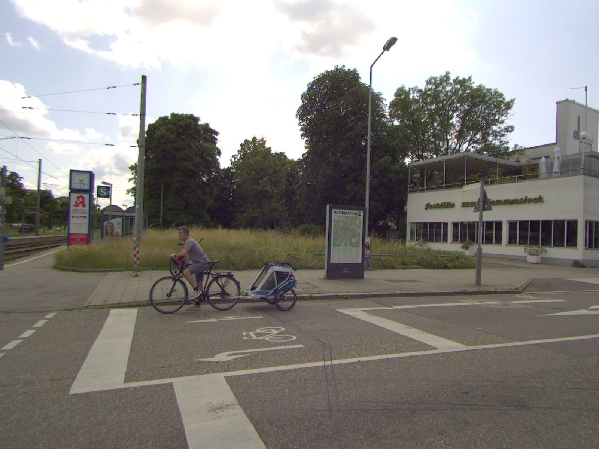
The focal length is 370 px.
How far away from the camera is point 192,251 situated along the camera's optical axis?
291 inches

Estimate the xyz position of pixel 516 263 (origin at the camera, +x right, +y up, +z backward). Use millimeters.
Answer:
(11163, -1959, -19191)

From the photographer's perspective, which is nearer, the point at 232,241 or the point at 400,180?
the point at 232,241

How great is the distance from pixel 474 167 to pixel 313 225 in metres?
18.9

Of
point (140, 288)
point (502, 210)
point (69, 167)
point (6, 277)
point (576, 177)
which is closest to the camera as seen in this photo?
point (140, 288)

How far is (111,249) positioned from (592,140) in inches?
2230

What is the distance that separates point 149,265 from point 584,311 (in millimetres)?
12043

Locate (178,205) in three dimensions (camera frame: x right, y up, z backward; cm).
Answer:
(-1875, 283, -5658)

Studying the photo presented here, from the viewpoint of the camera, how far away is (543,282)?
13.4 meters

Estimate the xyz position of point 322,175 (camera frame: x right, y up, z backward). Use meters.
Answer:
(2.12, 4.43, -34.47)

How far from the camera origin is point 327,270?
39.6 ft

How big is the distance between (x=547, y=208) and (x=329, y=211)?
16927mm

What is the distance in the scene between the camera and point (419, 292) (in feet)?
33.5

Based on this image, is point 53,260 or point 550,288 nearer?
point 550,288

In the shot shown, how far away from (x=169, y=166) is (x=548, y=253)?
52.5 m

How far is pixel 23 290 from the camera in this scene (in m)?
8.07

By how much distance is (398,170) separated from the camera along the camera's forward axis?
31.7 metres

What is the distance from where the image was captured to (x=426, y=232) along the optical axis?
2992cm

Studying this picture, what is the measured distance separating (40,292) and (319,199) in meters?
31.1

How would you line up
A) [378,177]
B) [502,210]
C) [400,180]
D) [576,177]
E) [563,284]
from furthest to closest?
[400,180] > [378,177] > [502,210] > [576,177] > [563,284]

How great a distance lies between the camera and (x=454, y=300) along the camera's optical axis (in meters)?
8.82

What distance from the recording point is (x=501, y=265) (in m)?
18.1

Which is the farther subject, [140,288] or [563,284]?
[563,284]
